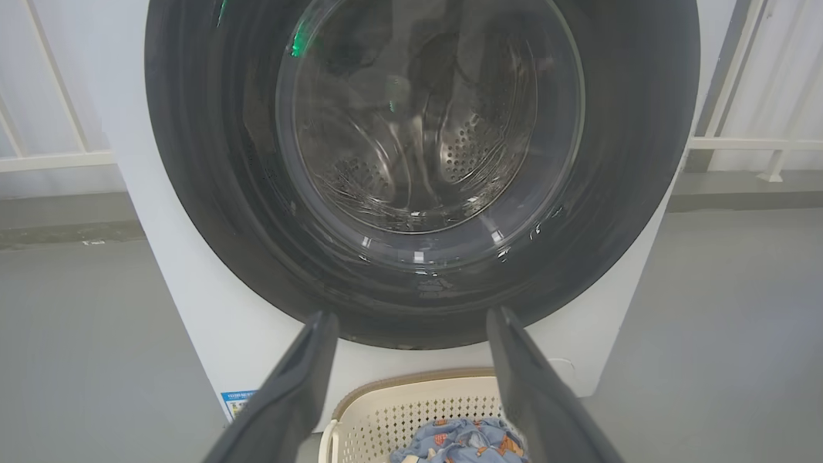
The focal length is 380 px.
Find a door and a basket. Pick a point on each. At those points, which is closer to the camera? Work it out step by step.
Door: at (183, 177), depth: about 32.6 cm
Basket: at (392, 424), depth: about 54.4 cm
Compare the depths: 32.6 < 54.4
Closer to the camera: door
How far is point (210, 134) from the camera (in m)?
0.32
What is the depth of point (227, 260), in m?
0.37
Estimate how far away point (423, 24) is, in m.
0.35
